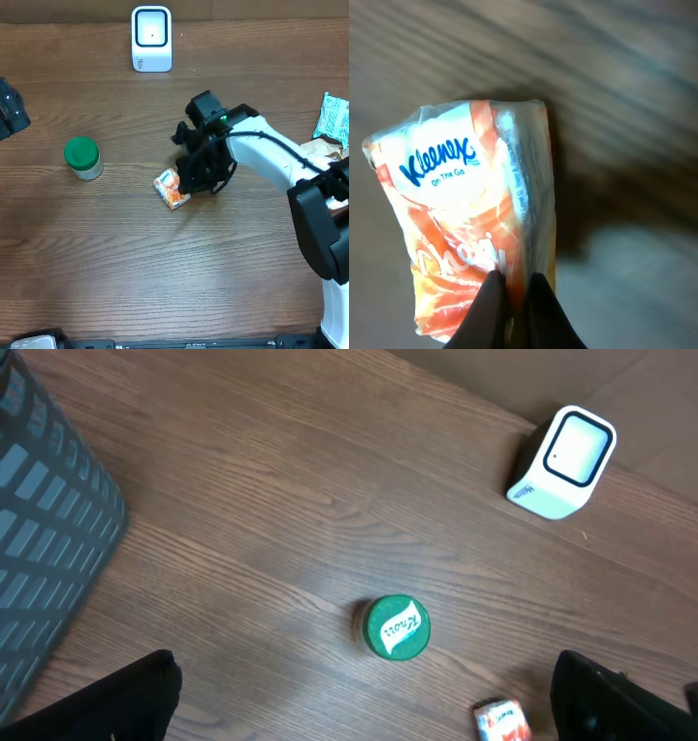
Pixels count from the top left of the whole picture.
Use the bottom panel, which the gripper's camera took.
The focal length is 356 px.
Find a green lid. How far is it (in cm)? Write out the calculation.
Pixel: (395, 628)
Edge pixels: (363, 627), (431, 627)
Size in pixels = 431 - 363 = 68 px
True size: about 6.8 cm
Distance = focal length * true size / size in pixels = 356 * 6.8 / 68 = 35.6 cm
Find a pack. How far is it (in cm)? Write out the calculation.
Pixel: (502, 722)
Edge pixels: (472, 718), (524, 718)
Size in pixels = 524 - 472 = 52 px
True size: about 6.0 cm
Distance = focal length * true size / size in pixels = 356 * 6.0 / 52 = 41.1 cm
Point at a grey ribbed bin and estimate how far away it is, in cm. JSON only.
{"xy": [43, 534], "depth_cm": 25.5}
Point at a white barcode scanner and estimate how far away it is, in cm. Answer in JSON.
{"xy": [562, 461], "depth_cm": 45.0}
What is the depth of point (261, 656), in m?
0.399
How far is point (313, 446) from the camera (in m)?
0.470
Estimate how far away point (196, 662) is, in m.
0.386
